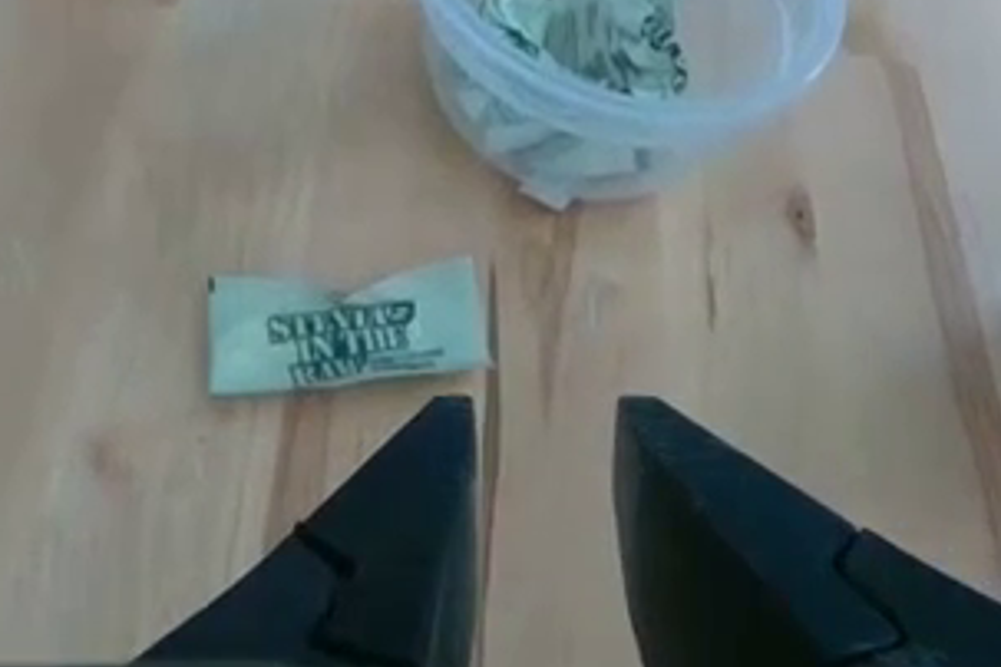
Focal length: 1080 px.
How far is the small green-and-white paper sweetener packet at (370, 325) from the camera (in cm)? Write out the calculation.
True size ≈ 6.0 cm
Edges: (212, 337), (483, 317)
Size in pixels = √((483 - 212)² + (337 - 317)²) = 272 px
Distance from the camera = focal length · true size / size in pixels = 1080 · 6.0 / 272 = 23.8 cm
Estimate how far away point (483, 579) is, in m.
0.218
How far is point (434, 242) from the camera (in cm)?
26.0
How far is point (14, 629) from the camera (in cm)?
19.5
